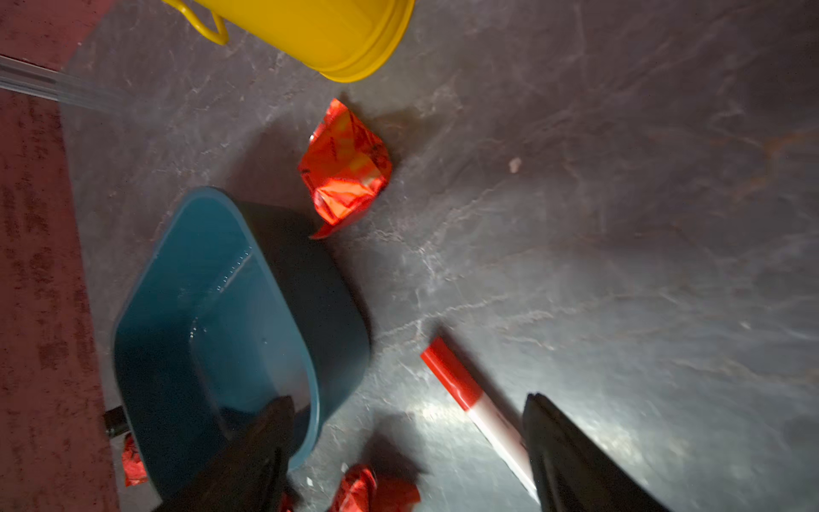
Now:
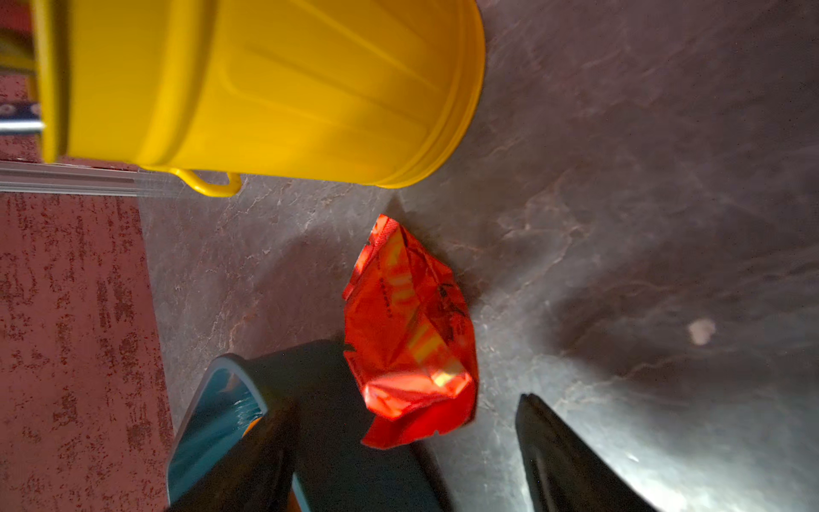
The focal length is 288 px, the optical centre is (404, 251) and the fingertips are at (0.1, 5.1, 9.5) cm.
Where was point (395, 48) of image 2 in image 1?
out of view
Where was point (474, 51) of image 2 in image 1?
out of view
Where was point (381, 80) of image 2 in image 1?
out of view
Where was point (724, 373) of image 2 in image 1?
[522, 187]
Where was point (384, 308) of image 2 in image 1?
[332, 156]
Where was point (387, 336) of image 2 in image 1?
[333, 165]
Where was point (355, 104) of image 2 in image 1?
out of view
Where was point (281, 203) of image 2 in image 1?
[244, 98]
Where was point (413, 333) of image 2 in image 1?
[351, 159]
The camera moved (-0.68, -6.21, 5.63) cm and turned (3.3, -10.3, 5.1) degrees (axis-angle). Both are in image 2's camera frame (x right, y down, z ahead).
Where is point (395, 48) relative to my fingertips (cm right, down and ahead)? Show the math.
Same point in image 1: out of view, so can't triangulate
Estimated depth ~ 7.9 cm
Right of the camera ~ -0.2 cm
Down from the camera ~ -5.2 cm
From the fingertips = (right, down, depth) - fingertips = (-0.2, -5.2, 7.9) - (0.1, 5.1, 9.5) = (-0.3, -10.3, -1.6) cm
Between the fingers? no
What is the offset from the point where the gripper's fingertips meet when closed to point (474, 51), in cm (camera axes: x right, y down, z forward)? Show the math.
Same point in image 1: out of view, so can't triangulate
Estimated depth ~ 10.9 cm
Right of the camera ~ 2.7 cm
Down from the camera ~ -7.1 cm
From the fingertips = (right, down, depth) - fingertips = (2.7, -7.1, 10.9) - (0.1, 5.1, 9.5) = (2.6, -12.2, 1.4) cm
Between the fingers? no
